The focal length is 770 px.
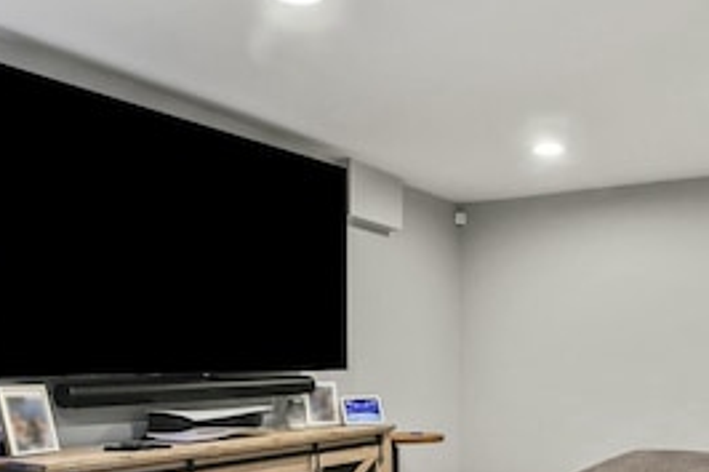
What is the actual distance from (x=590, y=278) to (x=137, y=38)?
3.12m

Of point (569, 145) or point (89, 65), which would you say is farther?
point (569, 145)

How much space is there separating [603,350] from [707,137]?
62.8 inches

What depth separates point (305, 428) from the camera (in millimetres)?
3682

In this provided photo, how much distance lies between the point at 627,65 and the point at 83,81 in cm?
211

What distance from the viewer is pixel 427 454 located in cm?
489

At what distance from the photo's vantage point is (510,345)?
517 cm

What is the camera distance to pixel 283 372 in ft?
12.4

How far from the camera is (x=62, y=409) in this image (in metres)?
3.01

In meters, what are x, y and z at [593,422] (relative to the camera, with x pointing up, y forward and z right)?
(-1.22, 4.72, 1.56)

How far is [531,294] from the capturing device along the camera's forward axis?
16.8 ft

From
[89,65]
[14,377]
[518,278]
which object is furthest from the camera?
[518,278]

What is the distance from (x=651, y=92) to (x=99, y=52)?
2180mm

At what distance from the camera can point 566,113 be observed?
3.54 m

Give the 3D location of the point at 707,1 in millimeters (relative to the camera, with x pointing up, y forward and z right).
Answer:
(738, 2417, 1128)

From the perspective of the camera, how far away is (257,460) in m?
3.04

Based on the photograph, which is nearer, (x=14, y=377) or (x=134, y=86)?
(x=14, y=377)

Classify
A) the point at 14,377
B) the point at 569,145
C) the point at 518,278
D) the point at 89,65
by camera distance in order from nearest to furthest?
1. the point at 14,377
2. the point at 89,65
3. the point at 569,145
4. the point at 518,278

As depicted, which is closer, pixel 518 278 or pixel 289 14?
pixel 289 14

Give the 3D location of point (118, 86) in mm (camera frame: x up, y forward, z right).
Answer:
(575, 3425, -920)

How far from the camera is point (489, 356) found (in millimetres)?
5254

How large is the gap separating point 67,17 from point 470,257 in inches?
128

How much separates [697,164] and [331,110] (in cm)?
214
